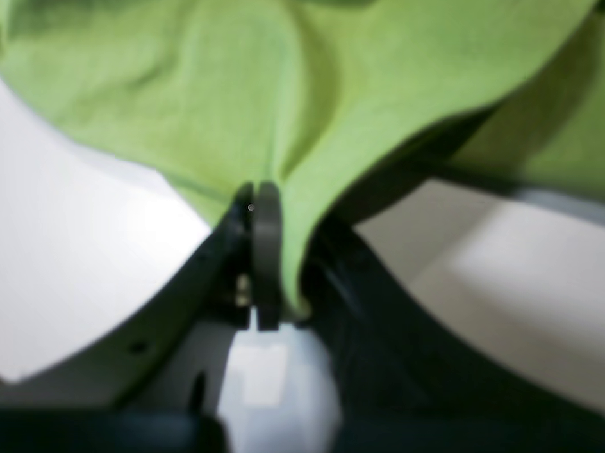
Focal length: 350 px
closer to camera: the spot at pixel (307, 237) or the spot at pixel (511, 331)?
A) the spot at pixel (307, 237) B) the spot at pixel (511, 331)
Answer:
A)
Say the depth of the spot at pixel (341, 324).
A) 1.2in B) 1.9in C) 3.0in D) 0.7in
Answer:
C)
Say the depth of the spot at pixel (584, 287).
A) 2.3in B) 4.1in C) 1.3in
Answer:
B)
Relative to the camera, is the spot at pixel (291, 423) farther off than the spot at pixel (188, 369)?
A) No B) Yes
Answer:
B)
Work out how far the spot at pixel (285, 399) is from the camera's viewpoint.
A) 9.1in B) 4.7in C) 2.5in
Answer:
B)
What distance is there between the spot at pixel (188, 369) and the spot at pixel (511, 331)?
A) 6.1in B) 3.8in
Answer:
B)
